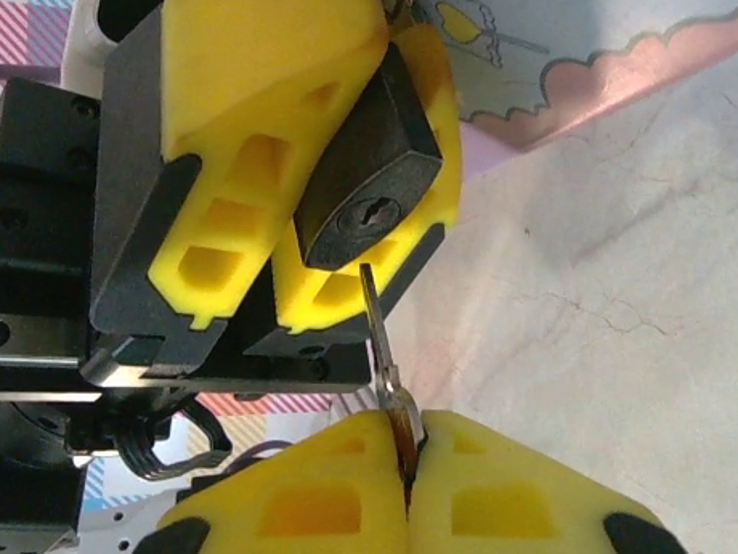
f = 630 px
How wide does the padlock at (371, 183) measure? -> Around 18 mm
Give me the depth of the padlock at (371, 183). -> Around 99 mm
